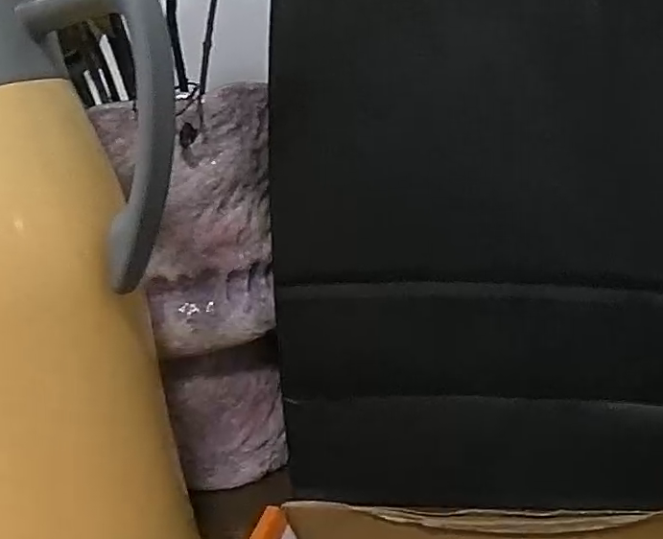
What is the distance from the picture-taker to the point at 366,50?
14.41 inches

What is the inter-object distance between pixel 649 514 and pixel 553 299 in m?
0.144

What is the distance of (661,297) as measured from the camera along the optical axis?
0.339m

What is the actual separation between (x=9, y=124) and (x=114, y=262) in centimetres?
7.5

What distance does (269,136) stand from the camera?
15.21 inches

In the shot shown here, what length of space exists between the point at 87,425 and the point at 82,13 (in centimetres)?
16.7

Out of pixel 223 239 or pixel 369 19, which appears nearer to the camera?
pixel 369 19

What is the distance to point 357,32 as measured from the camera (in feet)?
1.201

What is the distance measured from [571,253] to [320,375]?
0.503 ft

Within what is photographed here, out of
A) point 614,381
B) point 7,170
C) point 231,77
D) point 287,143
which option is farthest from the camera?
point 231,77

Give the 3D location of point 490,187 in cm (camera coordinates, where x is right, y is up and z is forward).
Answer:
(7.9, 4.3, 36.0)

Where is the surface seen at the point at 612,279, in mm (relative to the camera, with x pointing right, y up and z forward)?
(142, -2, 346)

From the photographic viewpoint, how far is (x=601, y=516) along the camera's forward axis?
0.797 ft

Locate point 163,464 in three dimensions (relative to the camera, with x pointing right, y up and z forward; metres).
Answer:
(-0.082, -0.088, 0.325)

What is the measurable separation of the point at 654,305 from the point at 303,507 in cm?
20.6

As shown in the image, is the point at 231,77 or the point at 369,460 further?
the point at 231,77

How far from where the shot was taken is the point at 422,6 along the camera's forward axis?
355mm

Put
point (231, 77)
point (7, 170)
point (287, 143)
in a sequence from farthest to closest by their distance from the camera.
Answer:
point (231, 77), point (287, 143), point (7, 170)

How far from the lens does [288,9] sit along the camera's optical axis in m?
0.373

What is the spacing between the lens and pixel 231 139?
1.301ft

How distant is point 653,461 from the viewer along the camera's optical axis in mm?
352

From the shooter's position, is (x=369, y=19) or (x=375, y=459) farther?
(x=375, y=459)

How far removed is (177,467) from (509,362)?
0.182m
